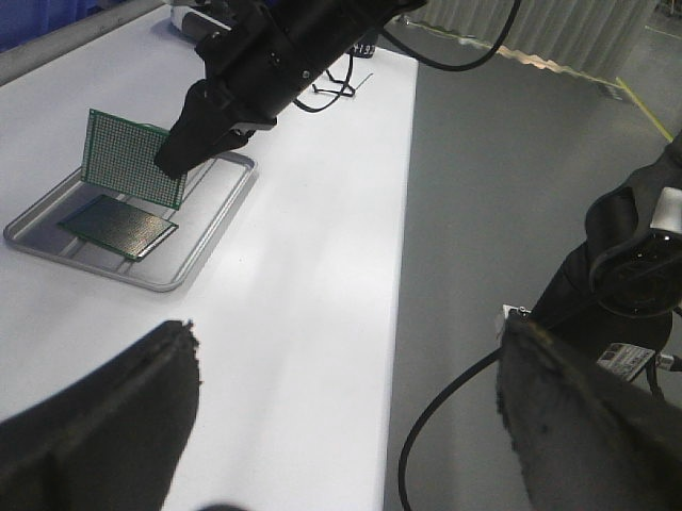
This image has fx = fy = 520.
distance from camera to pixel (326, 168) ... 64.6 centimeters
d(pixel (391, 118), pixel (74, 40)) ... 46.4 centimeters
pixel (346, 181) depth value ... 63.3 centimeters
